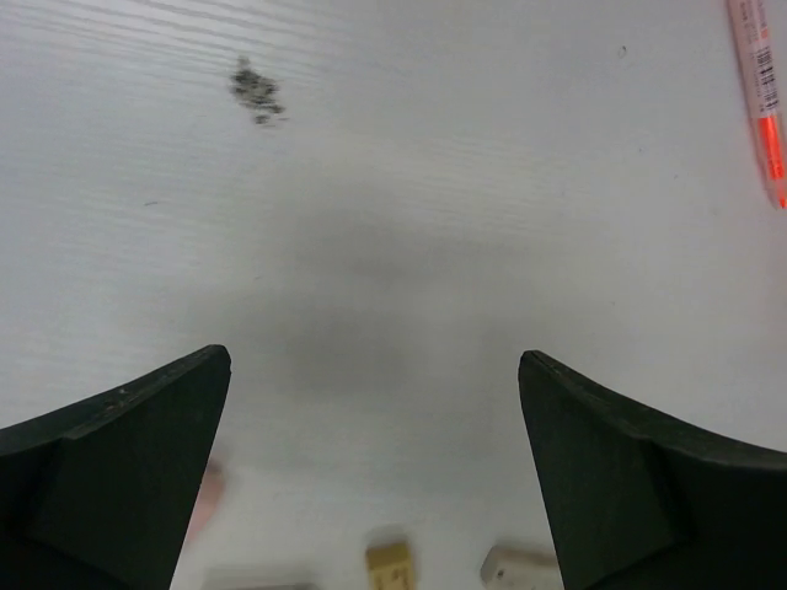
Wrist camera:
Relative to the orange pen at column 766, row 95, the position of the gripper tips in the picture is lower.
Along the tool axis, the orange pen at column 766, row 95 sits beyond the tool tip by 11.0 centimetres.
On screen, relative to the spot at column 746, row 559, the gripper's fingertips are higher.
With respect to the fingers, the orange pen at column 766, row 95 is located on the right.
